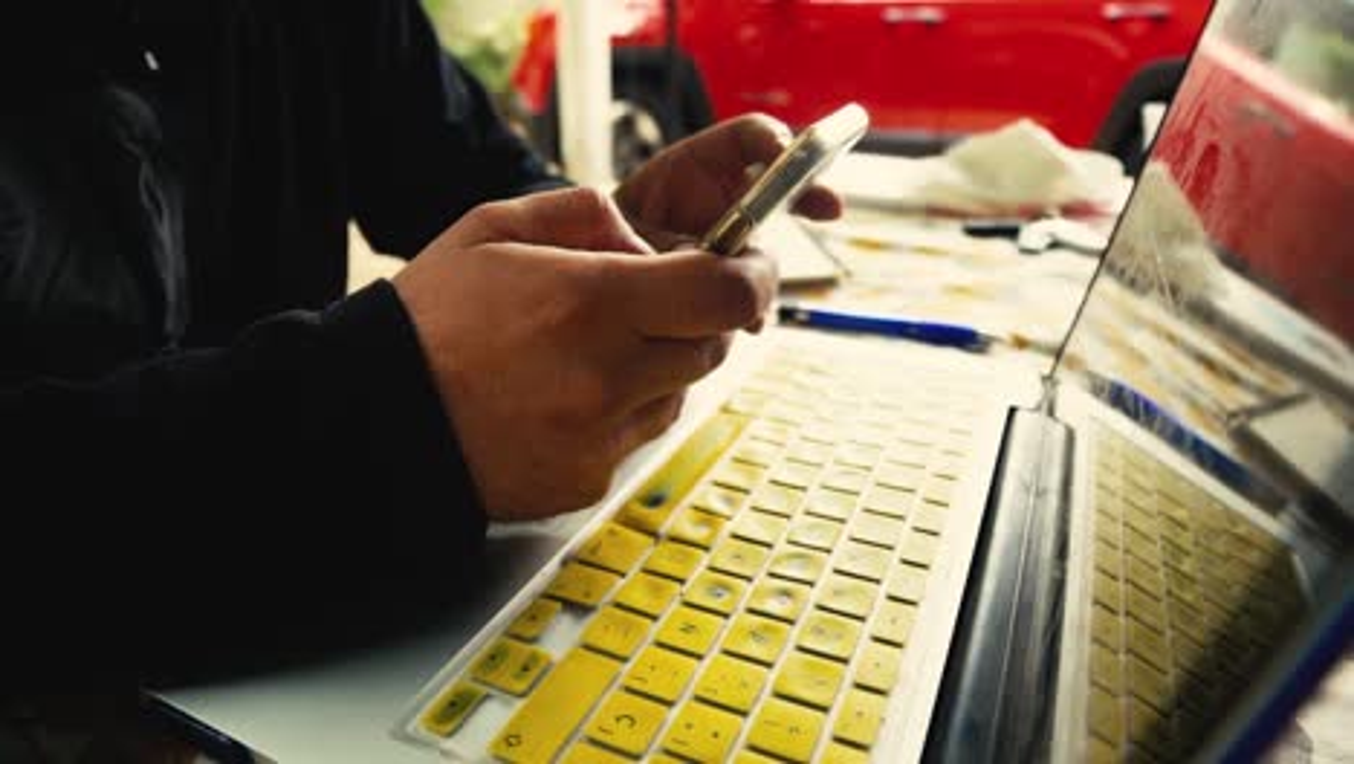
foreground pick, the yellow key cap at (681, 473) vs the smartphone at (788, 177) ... the smartphone
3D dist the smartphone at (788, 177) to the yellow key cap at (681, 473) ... 0.15 metres
